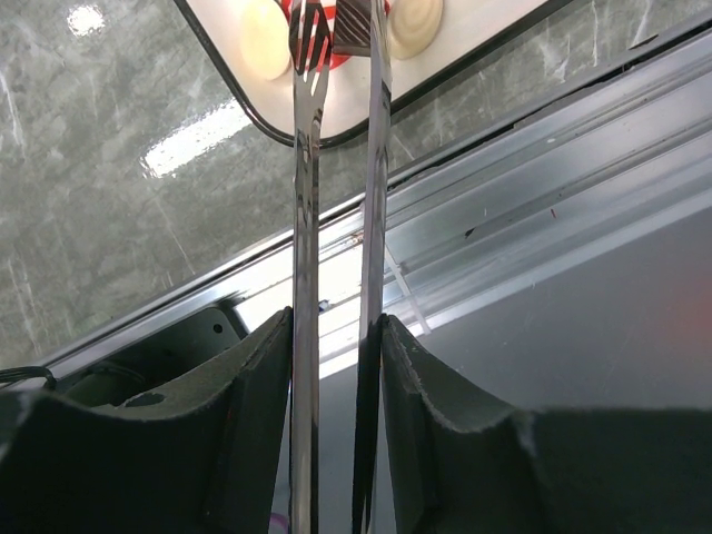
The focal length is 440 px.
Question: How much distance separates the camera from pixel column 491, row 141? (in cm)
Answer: 24.6 centimetres

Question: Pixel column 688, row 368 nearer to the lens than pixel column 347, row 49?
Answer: No

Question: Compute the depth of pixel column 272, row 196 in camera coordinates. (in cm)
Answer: 26.2 centimetres

